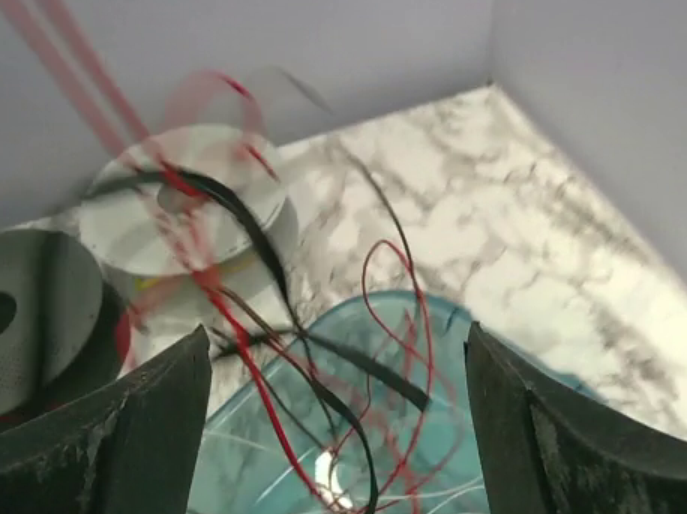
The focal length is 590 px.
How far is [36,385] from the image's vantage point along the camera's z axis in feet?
1.469

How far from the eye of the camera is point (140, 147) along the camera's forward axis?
61.9cm

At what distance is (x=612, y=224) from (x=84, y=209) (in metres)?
0.517

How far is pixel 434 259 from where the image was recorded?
0.573 meters

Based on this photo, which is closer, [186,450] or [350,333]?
[186,450]

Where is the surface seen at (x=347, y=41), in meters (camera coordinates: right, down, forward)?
(0.005, -0.244, 0.671)

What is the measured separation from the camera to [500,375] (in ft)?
0.373

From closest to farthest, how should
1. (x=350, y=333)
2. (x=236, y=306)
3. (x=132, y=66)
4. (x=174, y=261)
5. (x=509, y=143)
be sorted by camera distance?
1. (x=350, y=333)
2. (x=174, y=261)
3. (x=236, y=306)
4. (x=132, y=66)
5. (x=509, y=143)

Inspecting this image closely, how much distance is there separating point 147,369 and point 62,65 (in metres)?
0.563

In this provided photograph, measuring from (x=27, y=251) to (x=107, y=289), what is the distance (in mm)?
80

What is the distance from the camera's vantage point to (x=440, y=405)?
47.6 cm

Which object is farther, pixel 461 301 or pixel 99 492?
pixel 461 301

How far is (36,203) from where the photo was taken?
0.685 metres

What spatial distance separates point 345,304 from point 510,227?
9.09 inches

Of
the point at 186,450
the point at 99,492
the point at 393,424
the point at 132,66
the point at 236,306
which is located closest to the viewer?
the point at 99,492

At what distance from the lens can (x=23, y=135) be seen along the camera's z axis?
0.624 metres

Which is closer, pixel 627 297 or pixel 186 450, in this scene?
pixel 186 450

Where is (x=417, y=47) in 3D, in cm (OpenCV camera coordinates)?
(9.0, -25.3, 71.1)

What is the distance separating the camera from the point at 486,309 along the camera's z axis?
0.531m

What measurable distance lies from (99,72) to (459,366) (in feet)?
1.496

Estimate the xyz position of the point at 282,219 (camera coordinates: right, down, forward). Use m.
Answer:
(-0.063, -0.039, 0.617)

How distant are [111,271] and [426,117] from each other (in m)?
0.398

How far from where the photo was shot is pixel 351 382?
1.630 ft
